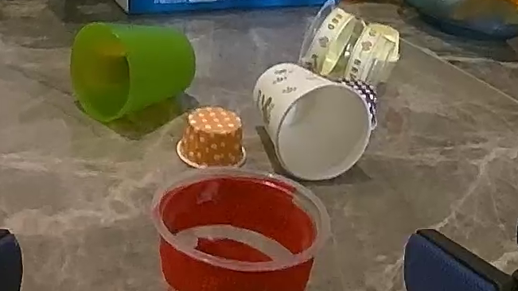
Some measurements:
<question>Starting from the middle of the photo, should the arm slide left or right to touch the green cup near (125, 67)?</question>
<answer>Left.</answer>
<question>For a person facing the camera, which one is on their right, the red cup near (244, 236) or the green cup near (125, 67)?</question>
<answer>The green cup.</answer>
<question>Which of the red cup near (244, 236) or the orange dotted cup near (213, 132) survives longer if the picture is cropped upward from its bottom?</question>
<answer>The orange dotted cup.</answer>
<question>With fake shallow focus locked on the nearest part of the scene, which of the green cup near (125, 67) or the red cup near (244, 236) would look crisper?</question>
<answer>The red cup.</answer>
<question>Considering only the red cup near (244, 236) and the orange dotted cup near (213, 132), is the orange dotted cup near (213, 132) in the foreground or the background?</question>
<answer>The background.</answer>
<question>With a dark bar growing down from the image's top, would the orange dotted cup near (213, 132) stay uncovered longer than the green cup near (125, 67)?</question>
<answer>Yes.</answer>
